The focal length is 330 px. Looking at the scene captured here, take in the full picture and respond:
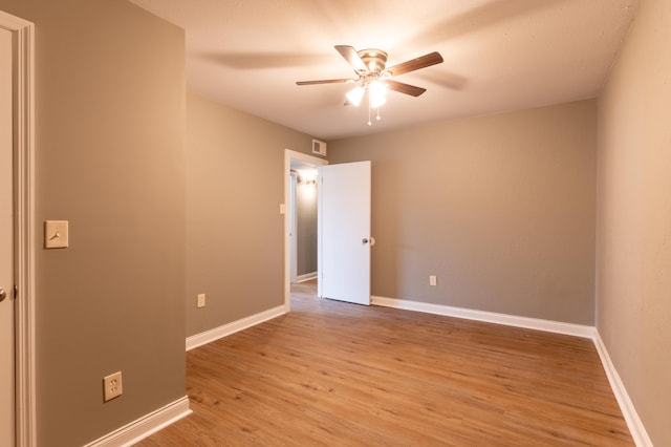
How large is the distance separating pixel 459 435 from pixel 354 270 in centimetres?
282

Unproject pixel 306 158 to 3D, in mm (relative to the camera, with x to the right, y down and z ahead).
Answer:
(-391, -875, 4512)

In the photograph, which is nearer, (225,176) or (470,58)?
(470,58)

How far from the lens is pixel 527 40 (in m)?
2.16

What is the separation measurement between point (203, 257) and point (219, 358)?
0.93m

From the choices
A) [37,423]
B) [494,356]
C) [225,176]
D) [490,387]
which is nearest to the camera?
[37,423]

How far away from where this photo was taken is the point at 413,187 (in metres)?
4.25

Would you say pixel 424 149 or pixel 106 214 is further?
pixel 424 149

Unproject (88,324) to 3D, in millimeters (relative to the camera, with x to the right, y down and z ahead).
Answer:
(-1195, 490, 1609)

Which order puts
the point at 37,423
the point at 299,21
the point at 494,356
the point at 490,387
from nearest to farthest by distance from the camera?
the point at 37,423 → the point at 299,21 → the point at 490,387 → the point at 494,356

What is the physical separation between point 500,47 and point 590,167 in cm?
181

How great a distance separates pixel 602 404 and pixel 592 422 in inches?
10.2

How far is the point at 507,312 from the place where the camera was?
367cm

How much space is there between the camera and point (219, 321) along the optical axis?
332 cm

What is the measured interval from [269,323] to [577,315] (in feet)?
10.5

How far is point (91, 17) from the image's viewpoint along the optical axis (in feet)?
5.27

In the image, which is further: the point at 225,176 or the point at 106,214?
the point at 225,176

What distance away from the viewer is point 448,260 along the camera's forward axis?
402 centimetres

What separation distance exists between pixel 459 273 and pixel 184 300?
3061 mm

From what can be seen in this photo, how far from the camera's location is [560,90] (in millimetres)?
3008

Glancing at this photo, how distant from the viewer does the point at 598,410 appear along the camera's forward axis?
2.05 meters

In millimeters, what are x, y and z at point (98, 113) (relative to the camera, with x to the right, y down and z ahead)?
(-1163, -537, 1629)

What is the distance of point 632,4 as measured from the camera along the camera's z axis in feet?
5.96
